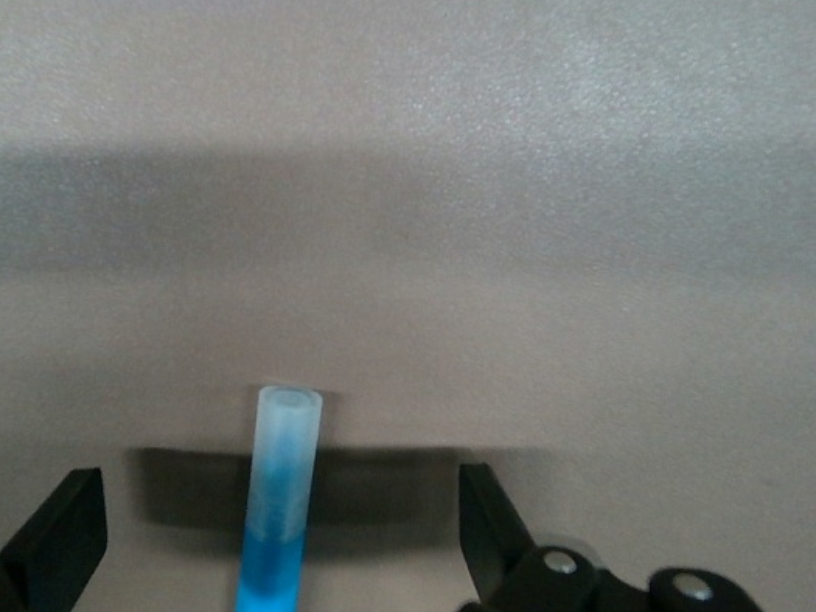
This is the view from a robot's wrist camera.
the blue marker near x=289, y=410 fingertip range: 3.1 cm
